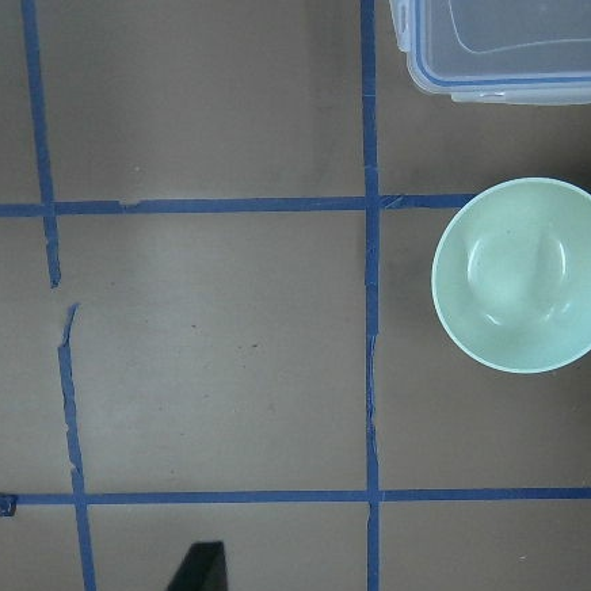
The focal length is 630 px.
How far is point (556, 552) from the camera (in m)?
0.533
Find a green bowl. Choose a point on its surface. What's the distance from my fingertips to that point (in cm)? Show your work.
Where the fingertips would meet: at (414, 554), depth ≈ 16.0 cm
Green bowl: at (532, 267), depth ≈ 47.6 cm
Ahead = object depth - fingertip depth = 47.6 - 16.0 = 31.6 cm
Right of the fingertips ≈ 11.3 cm
Down from the fingertips ≈ -10.3 cm
Distance = √(ahead² + right² + down²) = √(31.6² + 11.3² + (-10.3)²) = 35.1 cm
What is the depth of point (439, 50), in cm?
37.9
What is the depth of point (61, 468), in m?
0.516
